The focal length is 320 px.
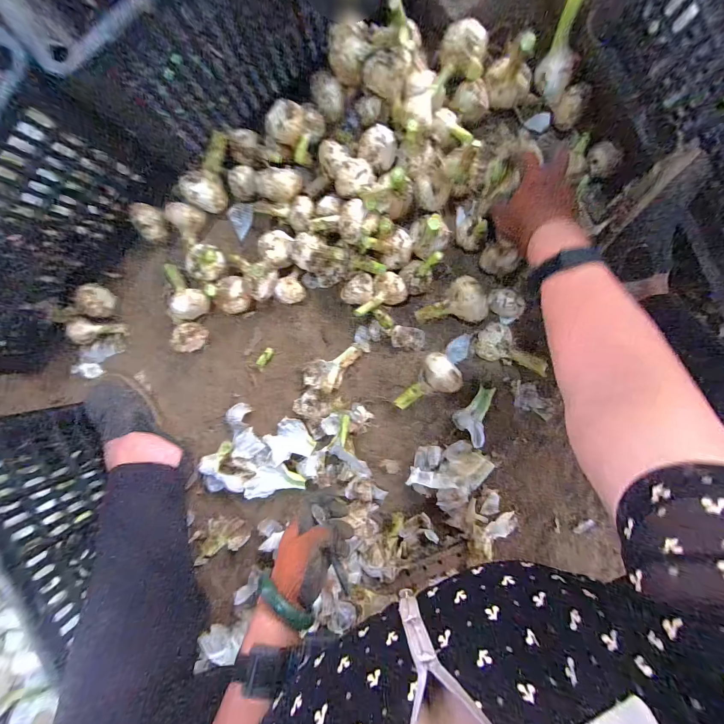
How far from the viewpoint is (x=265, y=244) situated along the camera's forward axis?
1.548ft

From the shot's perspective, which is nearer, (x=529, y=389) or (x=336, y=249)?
(x=336, y=249)

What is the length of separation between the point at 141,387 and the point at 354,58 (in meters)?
0.59

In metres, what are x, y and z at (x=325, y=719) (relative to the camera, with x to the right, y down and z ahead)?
(-0.022, 0.218, 0.194)

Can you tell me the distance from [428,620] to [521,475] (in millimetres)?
379

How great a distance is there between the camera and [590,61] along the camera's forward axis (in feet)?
1.32

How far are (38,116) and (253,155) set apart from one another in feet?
0.76

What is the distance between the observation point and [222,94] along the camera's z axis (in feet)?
1.38

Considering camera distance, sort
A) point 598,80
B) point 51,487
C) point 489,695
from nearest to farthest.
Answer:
1. point 489,695
2. point 598,80
3. point 51,487

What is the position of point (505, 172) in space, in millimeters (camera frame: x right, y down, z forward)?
(192, -253, 424)

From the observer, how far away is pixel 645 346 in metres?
0.25

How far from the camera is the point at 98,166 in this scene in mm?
424

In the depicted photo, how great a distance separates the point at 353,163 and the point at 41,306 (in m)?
0.53

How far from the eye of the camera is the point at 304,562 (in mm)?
346

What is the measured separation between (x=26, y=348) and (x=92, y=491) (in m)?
0.26

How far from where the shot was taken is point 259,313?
0.53 m

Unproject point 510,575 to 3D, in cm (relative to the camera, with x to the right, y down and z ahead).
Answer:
(11.1, 16.0, 23.8)

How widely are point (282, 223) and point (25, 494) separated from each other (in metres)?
0.50

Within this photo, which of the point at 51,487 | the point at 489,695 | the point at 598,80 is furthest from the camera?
the point at 51,487

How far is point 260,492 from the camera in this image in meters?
0.55

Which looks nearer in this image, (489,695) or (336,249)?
(489,695)

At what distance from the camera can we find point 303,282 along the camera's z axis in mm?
510
